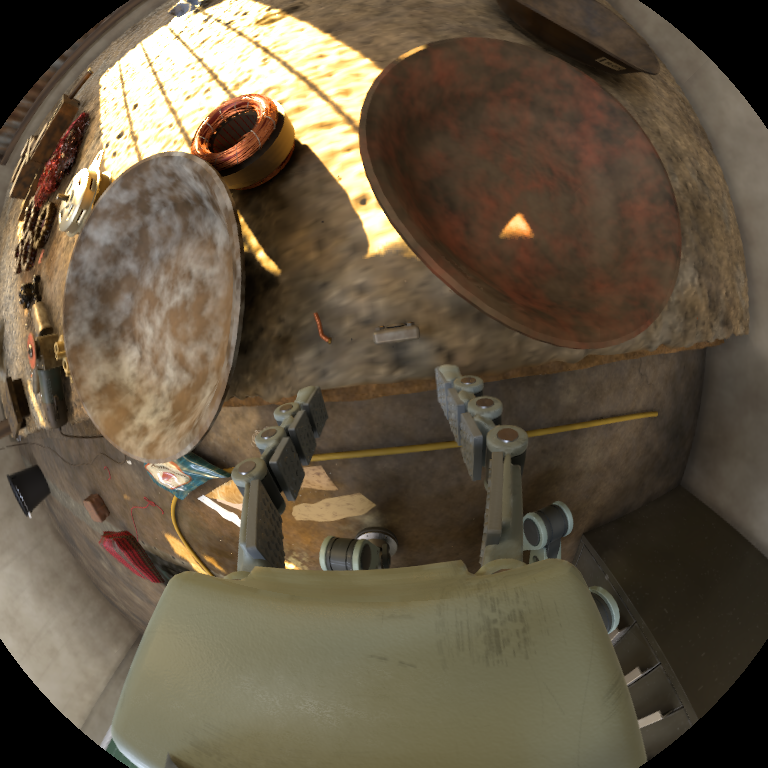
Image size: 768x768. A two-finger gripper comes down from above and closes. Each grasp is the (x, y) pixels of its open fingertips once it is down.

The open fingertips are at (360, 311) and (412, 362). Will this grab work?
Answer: Yes

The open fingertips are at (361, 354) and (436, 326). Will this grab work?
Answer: No

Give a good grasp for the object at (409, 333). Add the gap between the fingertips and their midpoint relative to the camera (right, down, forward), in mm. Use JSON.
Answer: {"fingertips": [[393, 313], [398, 350]], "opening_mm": 37, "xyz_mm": [12, -50, 268]}

